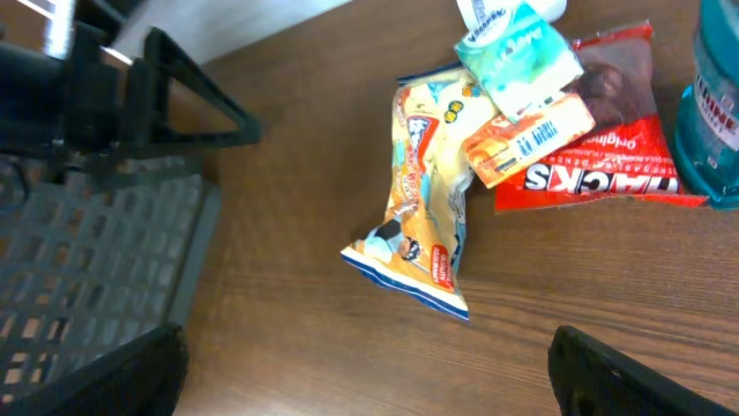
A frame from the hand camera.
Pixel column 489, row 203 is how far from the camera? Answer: 31.7 centimetres
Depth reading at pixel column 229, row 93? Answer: 66.0 centimetres
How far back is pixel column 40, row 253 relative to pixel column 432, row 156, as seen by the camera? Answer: 7.4 centimetres
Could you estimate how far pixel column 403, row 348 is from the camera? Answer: 31.6 centimetres
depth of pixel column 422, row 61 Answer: 42.0 centimetres
